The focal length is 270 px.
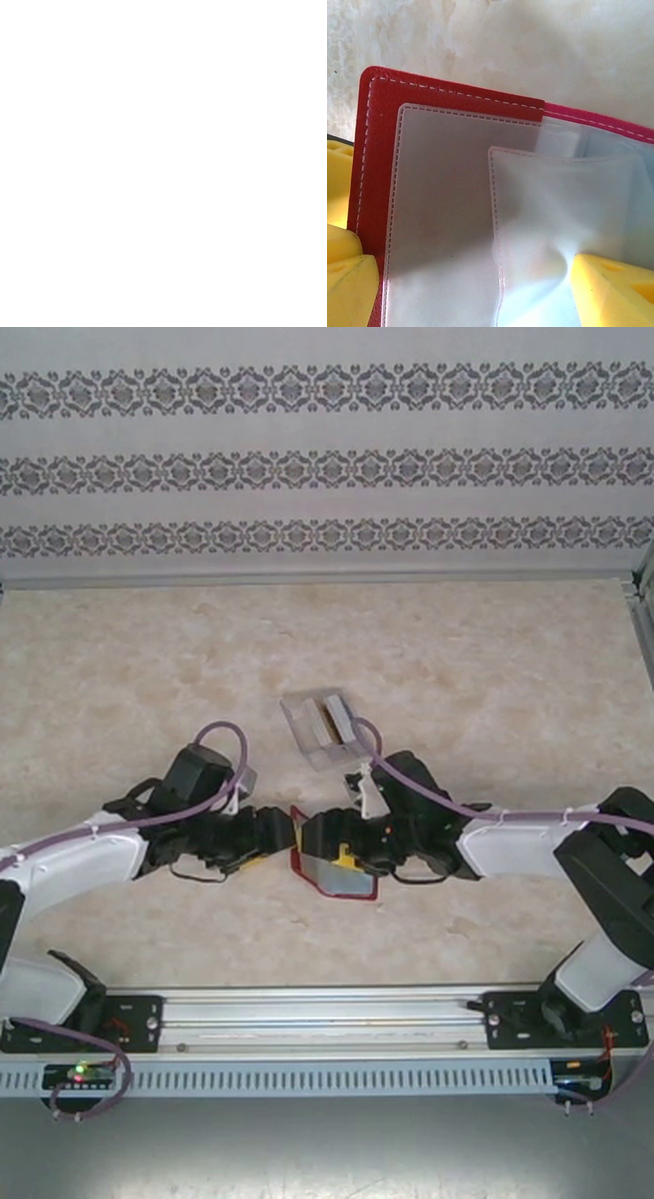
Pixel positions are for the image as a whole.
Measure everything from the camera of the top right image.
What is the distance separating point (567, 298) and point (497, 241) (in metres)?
0.034

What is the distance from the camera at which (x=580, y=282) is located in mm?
87

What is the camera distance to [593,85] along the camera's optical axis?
0.301 feet

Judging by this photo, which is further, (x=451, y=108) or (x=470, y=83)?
(x=470, y=83)

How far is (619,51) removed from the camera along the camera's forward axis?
3.33 inches

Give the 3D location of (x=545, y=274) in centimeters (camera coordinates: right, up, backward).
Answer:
(1.9, -3.9, -9.4)

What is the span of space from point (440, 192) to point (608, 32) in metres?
0.072

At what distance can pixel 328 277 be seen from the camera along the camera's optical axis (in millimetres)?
70

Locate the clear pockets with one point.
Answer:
(438, 204)

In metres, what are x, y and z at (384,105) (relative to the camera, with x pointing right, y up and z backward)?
(-0.030, 0.016, -0.074)

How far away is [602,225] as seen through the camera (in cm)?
8.5

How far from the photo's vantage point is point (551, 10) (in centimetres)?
9.9

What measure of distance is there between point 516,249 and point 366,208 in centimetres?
5.1

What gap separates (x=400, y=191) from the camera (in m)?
0.081

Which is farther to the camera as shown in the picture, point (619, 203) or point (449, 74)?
point (449, 74)

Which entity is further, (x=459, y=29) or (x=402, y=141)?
(x=459, y=29)

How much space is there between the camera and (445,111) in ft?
0.252

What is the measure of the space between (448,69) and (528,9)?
0.196ft
